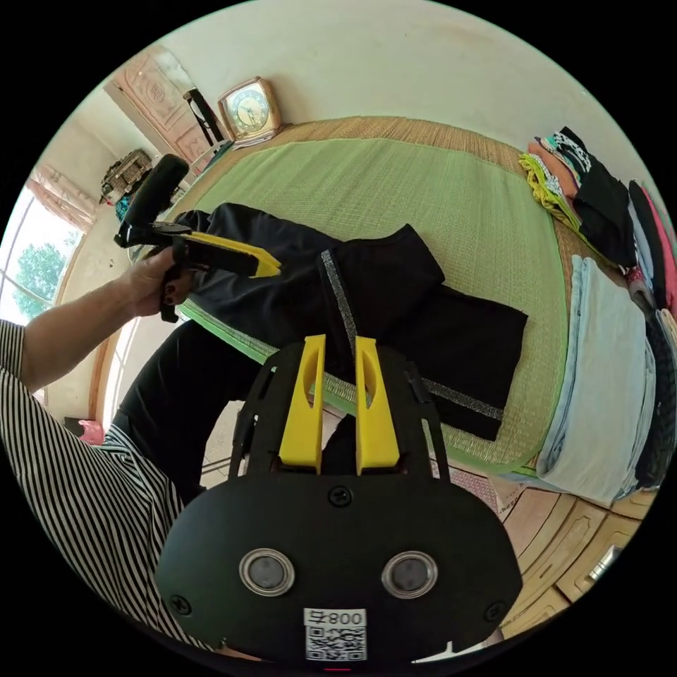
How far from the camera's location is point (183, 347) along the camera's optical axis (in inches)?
10.37

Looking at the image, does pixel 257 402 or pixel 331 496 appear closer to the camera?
pixel 331 496

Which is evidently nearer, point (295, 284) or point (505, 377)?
point (505, 377)

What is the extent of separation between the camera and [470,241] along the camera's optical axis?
22.3 cm

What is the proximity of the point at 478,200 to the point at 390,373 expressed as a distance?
0.370 m

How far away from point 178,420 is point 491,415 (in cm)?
41.5

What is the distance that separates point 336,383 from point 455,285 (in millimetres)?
188

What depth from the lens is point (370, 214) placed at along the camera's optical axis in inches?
10.73

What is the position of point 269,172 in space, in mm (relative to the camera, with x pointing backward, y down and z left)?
(-389, -460, 190)

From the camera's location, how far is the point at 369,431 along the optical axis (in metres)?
0.067

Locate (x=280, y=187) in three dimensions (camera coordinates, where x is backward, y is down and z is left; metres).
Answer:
(-0.353, -0.357, 0.136)

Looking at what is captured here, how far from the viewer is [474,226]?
227mm

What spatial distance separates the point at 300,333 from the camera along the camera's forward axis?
0.228 metres

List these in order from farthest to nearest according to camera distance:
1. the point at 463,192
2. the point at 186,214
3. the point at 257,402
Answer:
the point at 186,214
the point at 463,192
the point at 257,402

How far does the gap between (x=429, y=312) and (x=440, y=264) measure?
7.5 cm

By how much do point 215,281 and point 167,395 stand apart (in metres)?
0.196

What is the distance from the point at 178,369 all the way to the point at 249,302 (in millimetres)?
164

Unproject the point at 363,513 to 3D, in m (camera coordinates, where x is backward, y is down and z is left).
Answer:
(-0.040, 0.044, -0.006)

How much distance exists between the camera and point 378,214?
26.9 centimetres

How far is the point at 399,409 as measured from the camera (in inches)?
2.96

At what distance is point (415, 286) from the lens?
0.218 m

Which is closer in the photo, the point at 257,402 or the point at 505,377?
the point at 257,402

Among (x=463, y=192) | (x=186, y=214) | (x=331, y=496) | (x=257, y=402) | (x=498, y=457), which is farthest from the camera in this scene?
(x=186, y=214)
